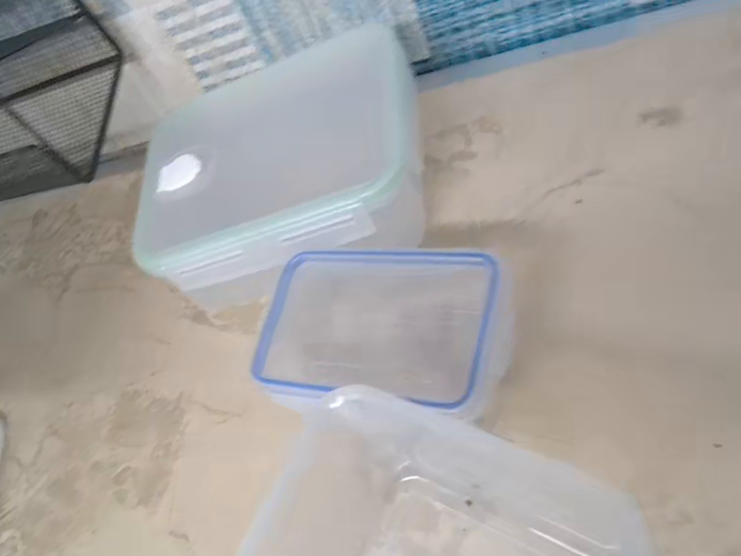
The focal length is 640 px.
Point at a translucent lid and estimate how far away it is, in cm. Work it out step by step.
Position in the image: (290, 144)
Opposite edges: (140, 195), (414, 99)
Size in the image = √((414 - 140)² + (195 - 99)²) = 290 px
Actual size ≈ 19.9 cm
Distance from the camera = focal length · actual size / size in the image = 640 · 19.9 / 290 = 43.9 cm
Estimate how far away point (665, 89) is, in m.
0.40
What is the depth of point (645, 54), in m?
0.42
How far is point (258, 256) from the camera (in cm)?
40.8
